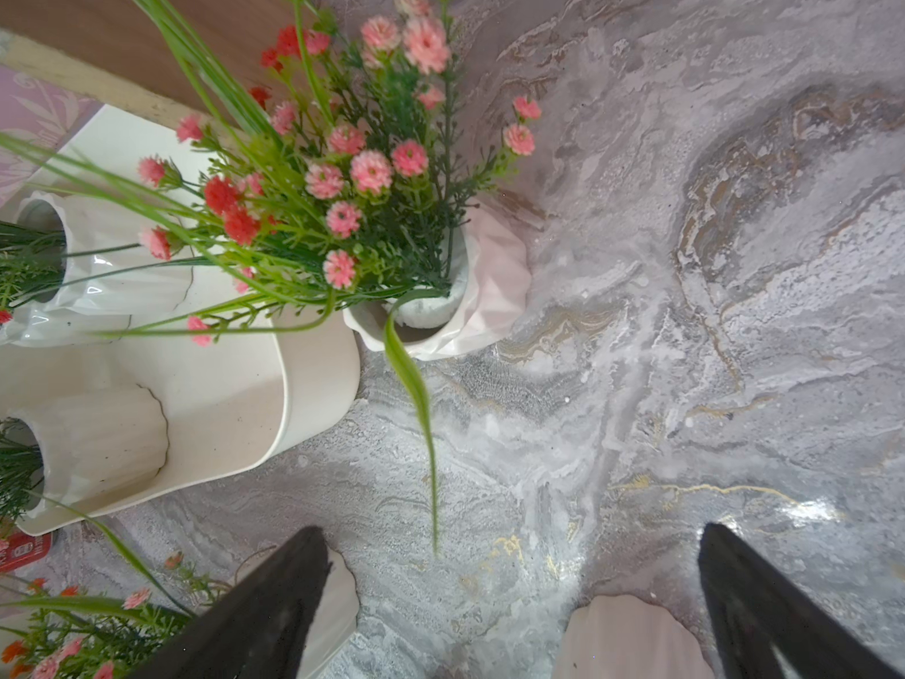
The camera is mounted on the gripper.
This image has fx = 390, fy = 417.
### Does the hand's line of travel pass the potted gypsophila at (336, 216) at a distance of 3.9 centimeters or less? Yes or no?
No

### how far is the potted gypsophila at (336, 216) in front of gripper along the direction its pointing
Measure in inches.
2.0 inches

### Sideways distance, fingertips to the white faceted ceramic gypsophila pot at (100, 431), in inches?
Left 13.8 inches

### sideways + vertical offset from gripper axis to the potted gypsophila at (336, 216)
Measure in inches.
Left 2.0 inches, up 2.6 inches

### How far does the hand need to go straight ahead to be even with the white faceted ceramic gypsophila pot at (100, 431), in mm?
193 millimeters

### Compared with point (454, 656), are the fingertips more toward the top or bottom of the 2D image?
Top

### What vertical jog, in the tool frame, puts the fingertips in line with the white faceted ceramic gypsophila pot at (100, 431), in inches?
Down 5.3 inches

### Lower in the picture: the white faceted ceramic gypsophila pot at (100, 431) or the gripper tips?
The gripper tips

